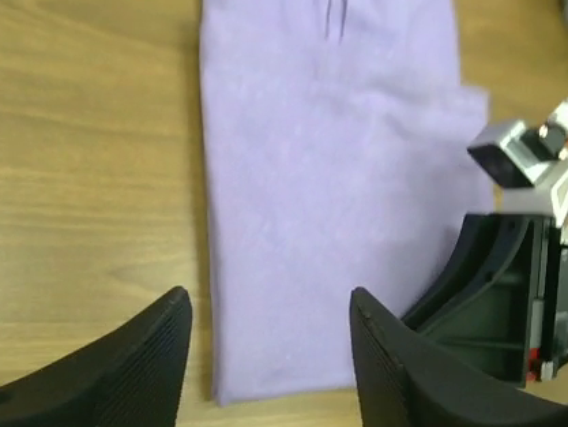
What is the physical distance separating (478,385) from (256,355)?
226 millimetres

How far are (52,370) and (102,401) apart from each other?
1.5 centimetres

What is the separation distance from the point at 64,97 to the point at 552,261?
0.919 feet

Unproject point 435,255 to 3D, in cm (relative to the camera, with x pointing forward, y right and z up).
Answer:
(38.7, 11.0, -3.1)

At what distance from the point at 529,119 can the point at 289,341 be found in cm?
32.5

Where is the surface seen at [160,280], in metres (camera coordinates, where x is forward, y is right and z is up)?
(0.290, -0.067, -0.037)

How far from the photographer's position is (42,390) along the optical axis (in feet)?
0.258

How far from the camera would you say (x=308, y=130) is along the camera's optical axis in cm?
35.7

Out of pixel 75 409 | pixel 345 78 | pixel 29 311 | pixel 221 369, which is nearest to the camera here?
pixel 75 409

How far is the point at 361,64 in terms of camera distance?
37.0 cm

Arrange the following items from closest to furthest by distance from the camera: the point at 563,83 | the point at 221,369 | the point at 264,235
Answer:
the point at 221,369
the point at 264,235
the point at 563,83

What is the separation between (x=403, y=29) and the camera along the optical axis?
39.9 centimetres

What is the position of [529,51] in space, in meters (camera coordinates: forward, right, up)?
(0.509, 0.234, 0.154)

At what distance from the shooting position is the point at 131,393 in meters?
0.094

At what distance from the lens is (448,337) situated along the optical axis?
30.2 centimetres

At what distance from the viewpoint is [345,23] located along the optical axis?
1.220ft

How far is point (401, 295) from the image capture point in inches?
14.23

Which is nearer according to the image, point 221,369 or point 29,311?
point 29,311

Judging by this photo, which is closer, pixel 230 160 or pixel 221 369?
pixel 221 369

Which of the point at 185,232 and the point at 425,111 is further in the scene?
the point at 425,111

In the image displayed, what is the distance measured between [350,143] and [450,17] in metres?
0.160

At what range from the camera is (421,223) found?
1.281 feet

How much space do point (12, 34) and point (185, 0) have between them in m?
0.105
